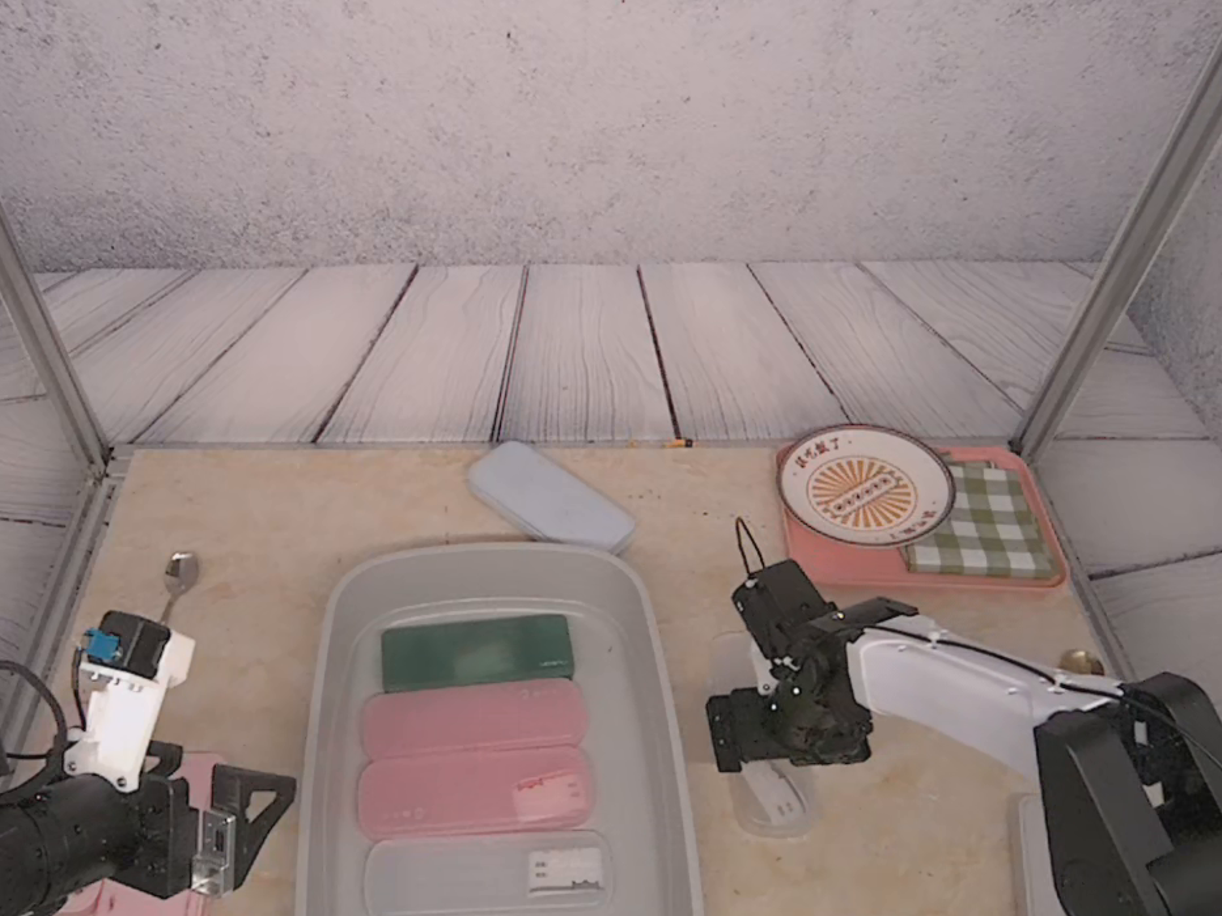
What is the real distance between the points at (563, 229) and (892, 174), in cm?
33.7
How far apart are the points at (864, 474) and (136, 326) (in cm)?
87.0
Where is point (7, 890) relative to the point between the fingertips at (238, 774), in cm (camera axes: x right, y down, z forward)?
-4.0, -0.5, -21.2
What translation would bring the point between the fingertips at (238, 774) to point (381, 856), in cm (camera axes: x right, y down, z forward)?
5.8, 13.8, 25.2
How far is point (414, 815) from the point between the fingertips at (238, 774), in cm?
29.8
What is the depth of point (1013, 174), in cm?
99.9
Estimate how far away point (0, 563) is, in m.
1.058
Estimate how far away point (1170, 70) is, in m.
0.916
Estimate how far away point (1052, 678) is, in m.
0.562
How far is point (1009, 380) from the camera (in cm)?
120.1
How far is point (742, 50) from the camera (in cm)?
90.9
